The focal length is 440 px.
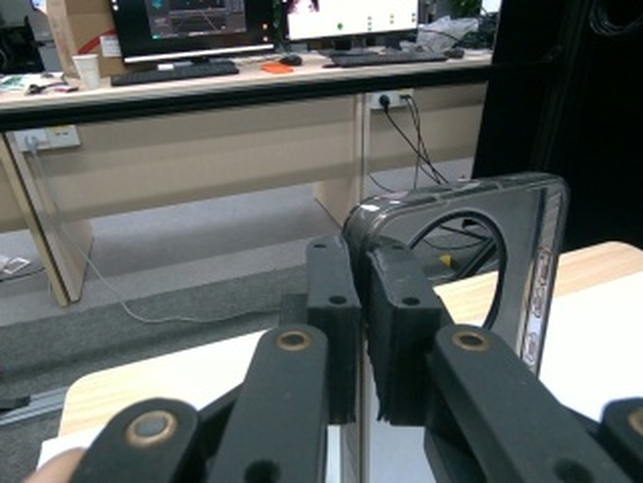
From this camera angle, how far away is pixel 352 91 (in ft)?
3.67

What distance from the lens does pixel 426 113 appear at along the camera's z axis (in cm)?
171.7

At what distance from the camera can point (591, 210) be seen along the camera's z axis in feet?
4.44

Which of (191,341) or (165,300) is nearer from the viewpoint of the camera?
(191,341)

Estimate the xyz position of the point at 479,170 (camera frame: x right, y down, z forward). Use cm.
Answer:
(55.9, -25.3, 154.6)

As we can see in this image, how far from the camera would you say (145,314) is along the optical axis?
1.60 meters

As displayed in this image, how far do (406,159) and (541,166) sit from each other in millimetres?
545

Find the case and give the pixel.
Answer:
[537,250]

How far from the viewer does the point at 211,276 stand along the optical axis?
1808 mm

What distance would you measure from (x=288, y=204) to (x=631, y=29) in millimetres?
1645

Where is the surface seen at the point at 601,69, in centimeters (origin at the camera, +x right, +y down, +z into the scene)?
(78.4, -48.1, 121.5)

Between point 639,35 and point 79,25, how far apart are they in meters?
1.70

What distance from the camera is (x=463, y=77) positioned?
1.26m

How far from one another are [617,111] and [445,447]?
1.43m

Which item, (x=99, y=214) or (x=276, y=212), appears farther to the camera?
(x=276, y=212)

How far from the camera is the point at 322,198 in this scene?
90.26 inches

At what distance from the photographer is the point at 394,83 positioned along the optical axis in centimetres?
122.3
